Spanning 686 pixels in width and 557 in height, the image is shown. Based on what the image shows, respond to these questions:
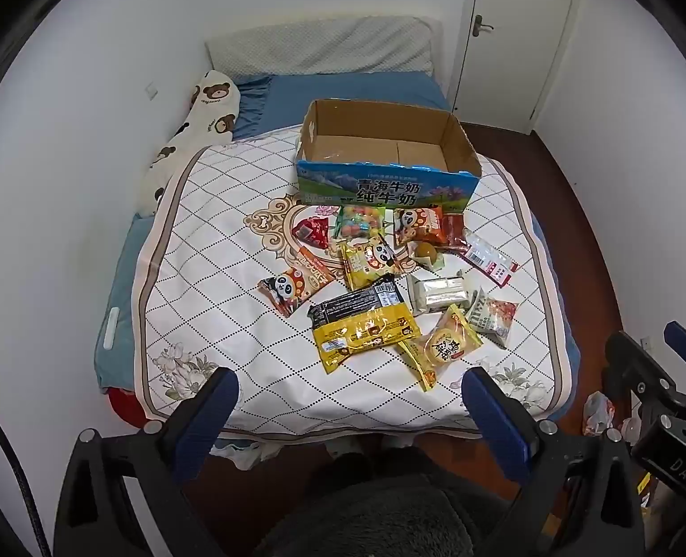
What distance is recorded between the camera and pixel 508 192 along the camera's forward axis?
61.3cm

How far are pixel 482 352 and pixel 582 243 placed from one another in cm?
184.4

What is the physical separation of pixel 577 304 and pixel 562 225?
0.618 m

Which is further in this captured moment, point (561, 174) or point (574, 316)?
point (561, 174)

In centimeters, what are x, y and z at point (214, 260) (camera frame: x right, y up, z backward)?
(-23.9, 3.7, -48.2)

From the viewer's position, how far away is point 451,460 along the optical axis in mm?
955

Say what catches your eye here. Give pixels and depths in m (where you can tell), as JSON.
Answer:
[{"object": "yellow pack", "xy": [364, 332]}, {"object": "black pack", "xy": [360, 298], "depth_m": 0.446}]

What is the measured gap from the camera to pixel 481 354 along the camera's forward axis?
1.426 ft

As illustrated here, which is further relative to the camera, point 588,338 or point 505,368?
point 588,338

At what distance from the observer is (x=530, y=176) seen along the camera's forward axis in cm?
173.6

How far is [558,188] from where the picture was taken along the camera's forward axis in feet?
5.566

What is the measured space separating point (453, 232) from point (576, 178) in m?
2.054

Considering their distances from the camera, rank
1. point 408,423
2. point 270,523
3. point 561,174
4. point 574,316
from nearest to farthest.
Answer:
point 408,423 → point 270,523 → point 574,316 → point 561,174

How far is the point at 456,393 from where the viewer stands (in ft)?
1.332

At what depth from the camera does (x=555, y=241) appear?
146.1cm

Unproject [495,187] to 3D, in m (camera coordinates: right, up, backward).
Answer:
(0.393, 0.246, -0.627)

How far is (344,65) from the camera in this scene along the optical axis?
1502mm

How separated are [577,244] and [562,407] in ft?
5.569
